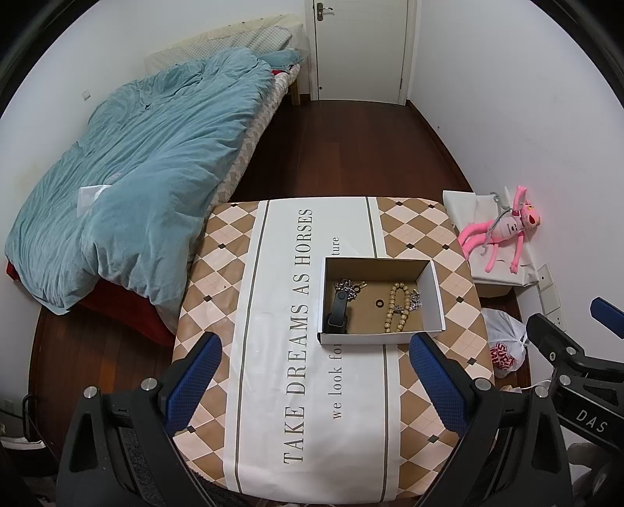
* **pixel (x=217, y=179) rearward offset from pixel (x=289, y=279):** 10.7 centimetres
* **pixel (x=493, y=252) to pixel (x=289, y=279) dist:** 78.5 centimetres
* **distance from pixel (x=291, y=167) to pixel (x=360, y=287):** 110.1 centimetres
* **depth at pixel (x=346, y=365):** 34.0 centimetres
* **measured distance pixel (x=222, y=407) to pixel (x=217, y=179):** 49.7 centimetres
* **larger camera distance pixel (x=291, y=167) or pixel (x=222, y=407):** pixel (x=291, y=167)
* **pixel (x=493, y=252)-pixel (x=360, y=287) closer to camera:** pixel (x=360, y=287)
